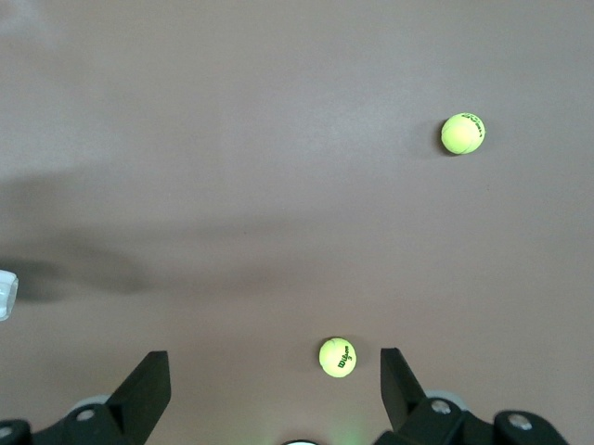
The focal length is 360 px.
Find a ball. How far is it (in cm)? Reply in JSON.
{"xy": [462, 130], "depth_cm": 57.1}
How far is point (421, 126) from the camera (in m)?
0.625
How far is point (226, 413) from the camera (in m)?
0.729
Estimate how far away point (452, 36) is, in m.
0.599
